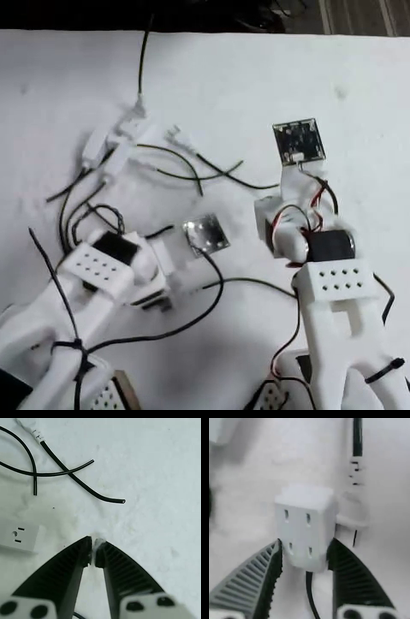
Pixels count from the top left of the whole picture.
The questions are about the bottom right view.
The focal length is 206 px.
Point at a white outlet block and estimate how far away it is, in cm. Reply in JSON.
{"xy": [305, 520], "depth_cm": 11.1}
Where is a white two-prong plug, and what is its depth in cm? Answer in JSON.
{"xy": [350, 513], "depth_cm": 12.0}
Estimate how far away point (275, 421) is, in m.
0.119
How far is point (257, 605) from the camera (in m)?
0.081
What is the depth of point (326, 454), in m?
0.122
